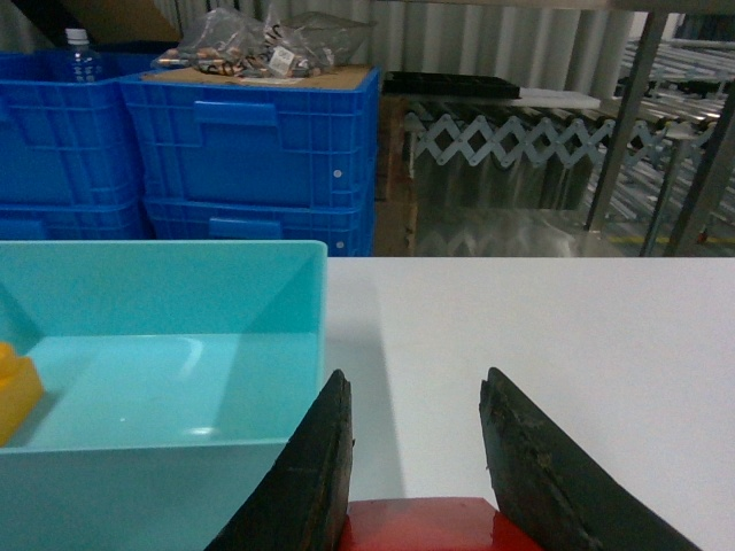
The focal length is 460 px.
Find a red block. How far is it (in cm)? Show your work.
Pixel: (427, 522)
Edge pixels: (346, 524), (511, 524)
Size in pixels = 511 - 346 = 165 px
Physical size: about 2.8 cm
Depth = focal length * physical size / size in pixels = 460 * 2.8 / 165 = 7.8 cm
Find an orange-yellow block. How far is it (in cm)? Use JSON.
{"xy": [21, 389], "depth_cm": 35.1}
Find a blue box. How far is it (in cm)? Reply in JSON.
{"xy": [177, 350], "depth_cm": 43.2}
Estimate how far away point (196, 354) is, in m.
0.427
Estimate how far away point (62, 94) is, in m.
0.545
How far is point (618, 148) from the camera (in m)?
1.269
